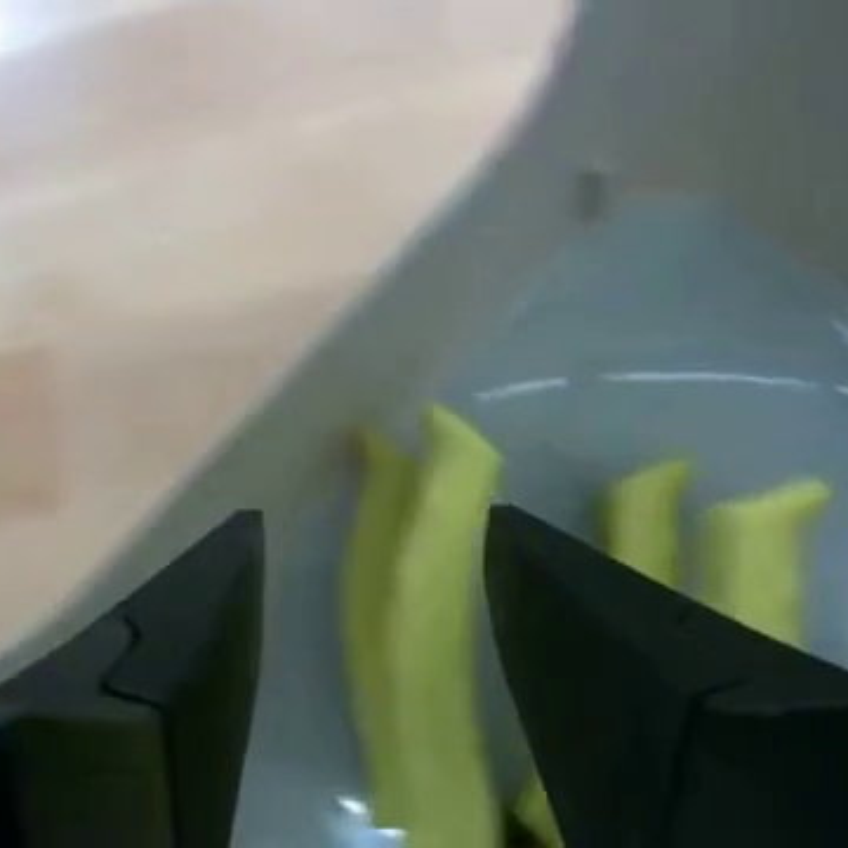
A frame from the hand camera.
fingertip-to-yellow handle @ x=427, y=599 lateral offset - 0.3 inches right
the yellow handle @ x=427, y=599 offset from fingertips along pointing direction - 0.5 inches
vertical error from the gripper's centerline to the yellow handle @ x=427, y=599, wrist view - 0.6 inches down
